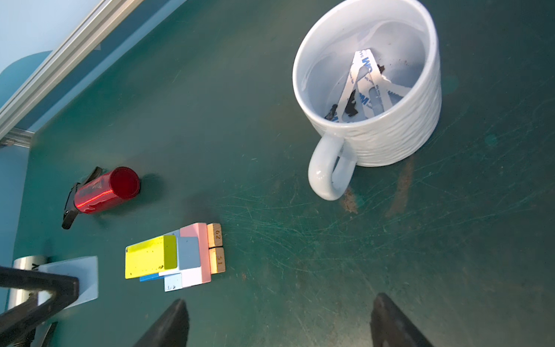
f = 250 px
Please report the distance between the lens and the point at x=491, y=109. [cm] Depth: 19.4 cm.
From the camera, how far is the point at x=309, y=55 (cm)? It's about 19.3 cm away.
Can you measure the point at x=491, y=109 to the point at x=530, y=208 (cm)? Roughly 7.1 cm in a straight line.
